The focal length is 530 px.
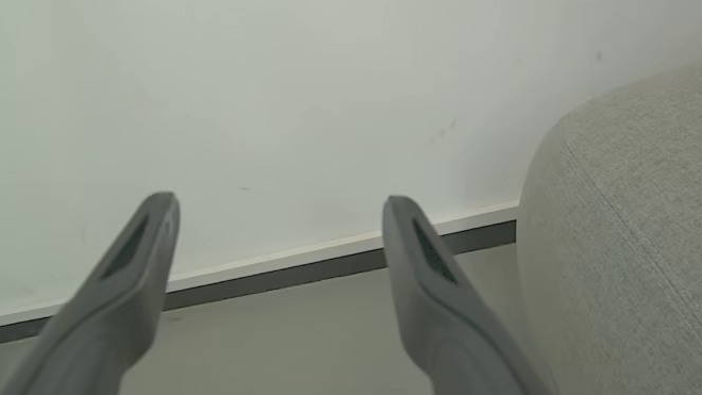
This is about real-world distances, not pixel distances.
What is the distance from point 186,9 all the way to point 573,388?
21.31 inches

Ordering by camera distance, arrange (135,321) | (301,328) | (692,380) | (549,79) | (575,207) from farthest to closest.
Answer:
(301,328), (549,79), (575,207), (692,380), (135,321)

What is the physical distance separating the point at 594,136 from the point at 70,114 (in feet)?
2.033

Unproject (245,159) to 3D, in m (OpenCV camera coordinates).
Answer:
(-0.148, -0.053, 0.710)

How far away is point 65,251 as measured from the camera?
797 mm

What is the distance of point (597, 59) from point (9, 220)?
33.84 inches

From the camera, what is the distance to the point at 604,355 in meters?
0.325

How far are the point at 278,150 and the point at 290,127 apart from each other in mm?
41

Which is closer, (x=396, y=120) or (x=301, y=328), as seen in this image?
(x=396, y=120)

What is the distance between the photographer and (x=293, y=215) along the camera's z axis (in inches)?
30.23

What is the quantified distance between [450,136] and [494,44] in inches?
5.07

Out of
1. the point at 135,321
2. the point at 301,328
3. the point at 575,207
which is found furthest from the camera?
the point at 301,328

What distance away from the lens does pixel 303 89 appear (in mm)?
656

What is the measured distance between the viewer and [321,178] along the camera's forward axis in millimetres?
732

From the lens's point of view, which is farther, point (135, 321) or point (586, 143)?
point (586, 143)

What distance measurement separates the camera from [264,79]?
645 millimetres

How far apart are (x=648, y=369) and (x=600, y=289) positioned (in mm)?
60

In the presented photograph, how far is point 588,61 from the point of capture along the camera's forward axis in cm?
64.7

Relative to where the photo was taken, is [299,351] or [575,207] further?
[299,351]

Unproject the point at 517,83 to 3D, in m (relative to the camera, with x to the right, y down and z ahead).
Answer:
(0.202, -0.140, 0.661)

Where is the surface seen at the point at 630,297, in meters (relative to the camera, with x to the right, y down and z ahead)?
(0.155, 0.056, 0.312)

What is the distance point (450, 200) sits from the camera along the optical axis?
0.758m

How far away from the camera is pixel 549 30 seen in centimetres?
62.4
